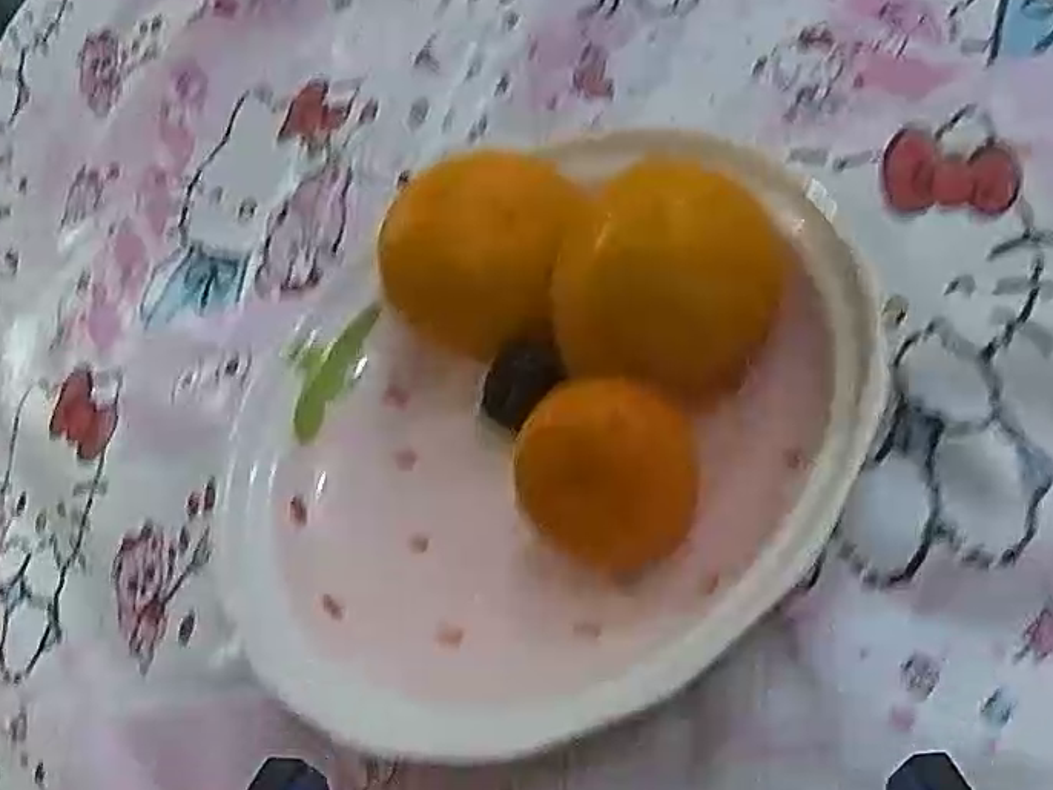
the orange fruit at (607, 453) distance from viewpoint = 0.214 m.
the orange fruit at (607, 453) width (real) = 0.044 m.
